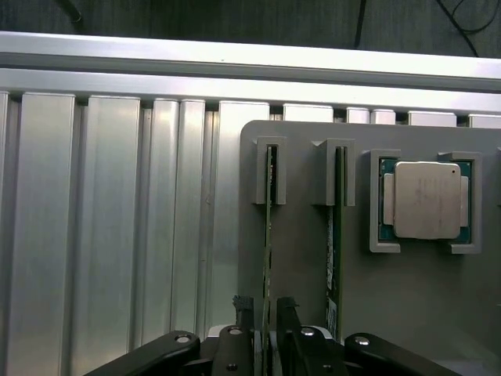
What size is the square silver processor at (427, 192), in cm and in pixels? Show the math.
True span: about 4.3 cm
Opposite edges: (427, 162), (427, 239)
Apparent span = 239 - 162 = 77 px
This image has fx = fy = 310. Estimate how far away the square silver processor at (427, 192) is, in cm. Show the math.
Distance from the camera = focal length * true span / apparent span = 310 * 4.3 / 77 = 17.3 cm
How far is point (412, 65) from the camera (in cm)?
19.6
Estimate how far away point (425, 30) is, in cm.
108.7
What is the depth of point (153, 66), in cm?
19.1
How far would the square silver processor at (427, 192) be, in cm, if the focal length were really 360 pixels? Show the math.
Distance from the camera = focal length * true span / apparent span = 360 * 4.3 / 77 = 20.1 cm
